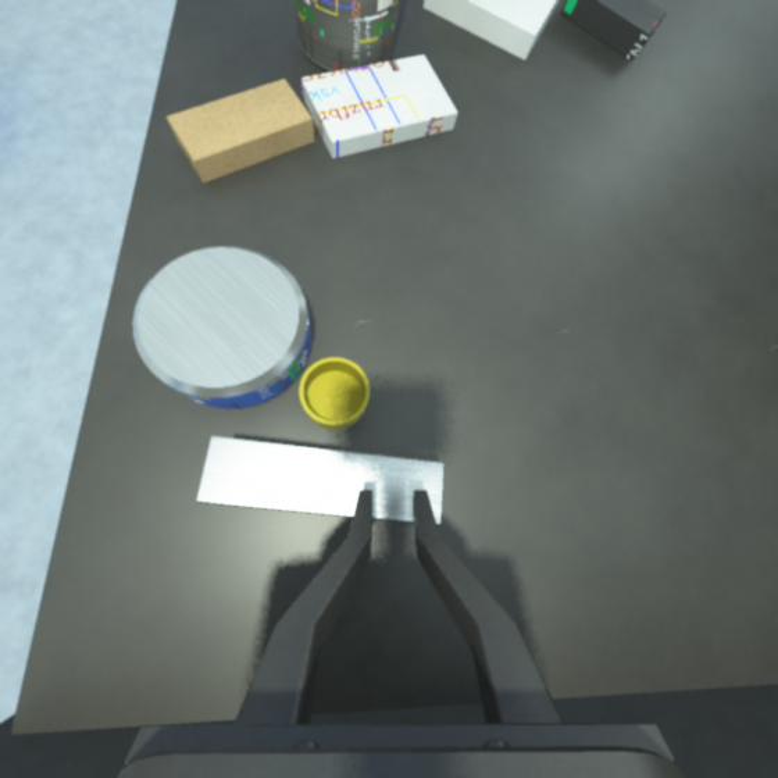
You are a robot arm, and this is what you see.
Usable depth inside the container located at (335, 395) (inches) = 0.7
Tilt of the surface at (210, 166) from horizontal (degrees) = 90
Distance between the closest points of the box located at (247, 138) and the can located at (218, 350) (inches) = 2.8
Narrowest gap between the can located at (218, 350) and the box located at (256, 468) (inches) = 0.8
